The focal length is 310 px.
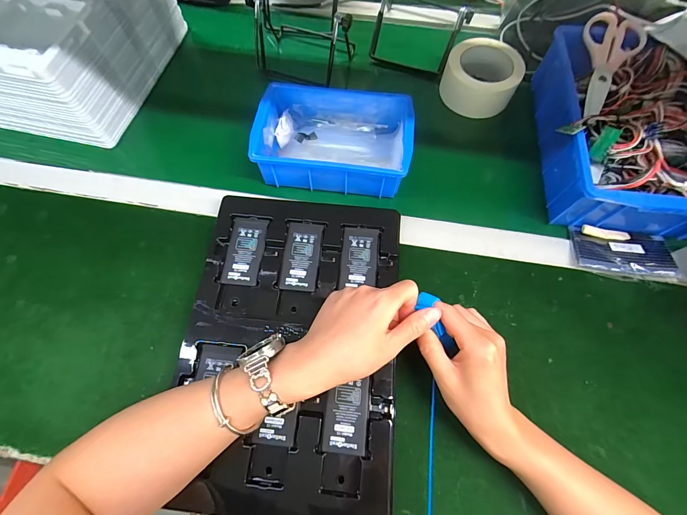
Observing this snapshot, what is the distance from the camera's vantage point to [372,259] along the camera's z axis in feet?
1.24

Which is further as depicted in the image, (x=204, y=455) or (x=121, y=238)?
(x=121, y=238)

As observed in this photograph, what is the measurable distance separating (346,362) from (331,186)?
247 mm

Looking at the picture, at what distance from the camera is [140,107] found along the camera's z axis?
0.50 meters

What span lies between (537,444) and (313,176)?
1.213 feet

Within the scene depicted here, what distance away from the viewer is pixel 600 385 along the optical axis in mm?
343

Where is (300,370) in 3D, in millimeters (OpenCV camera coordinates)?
(-36, 95, 264)

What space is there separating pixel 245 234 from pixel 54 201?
28.3 cm

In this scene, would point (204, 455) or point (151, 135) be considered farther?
point (151, 135)

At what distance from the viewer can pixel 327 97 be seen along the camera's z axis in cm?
46.0

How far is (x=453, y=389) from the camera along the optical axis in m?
0.28

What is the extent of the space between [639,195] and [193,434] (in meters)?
0.50

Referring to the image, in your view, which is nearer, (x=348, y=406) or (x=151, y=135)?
(x=348, y=406)

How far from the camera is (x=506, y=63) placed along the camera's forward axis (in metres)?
0.47

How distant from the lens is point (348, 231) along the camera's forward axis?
0.39 meters

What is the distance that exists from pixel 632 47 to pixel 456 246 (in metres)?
0.37

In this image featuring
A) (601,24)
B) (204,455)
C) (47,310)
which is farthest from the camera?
(601,24)

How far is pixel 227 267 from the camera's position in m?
0.38

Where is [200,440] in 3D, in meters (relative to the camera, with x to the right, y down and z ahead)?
(-0.115, 0.148, 0.254)

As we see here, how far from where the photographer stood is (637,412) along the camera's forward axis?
336 mm

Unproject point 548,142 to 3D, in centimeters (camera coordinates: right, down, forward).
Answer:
(28.9, -16.2, 44.3)

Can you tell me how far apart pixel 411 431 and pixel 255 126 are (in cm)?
40.4

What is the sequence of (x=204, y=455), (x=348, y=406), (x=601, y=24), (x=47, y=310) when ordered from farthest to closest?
(x=601, y=24) > (x=47, y=310) > (x=348, y=406) > (x=204, y=455)
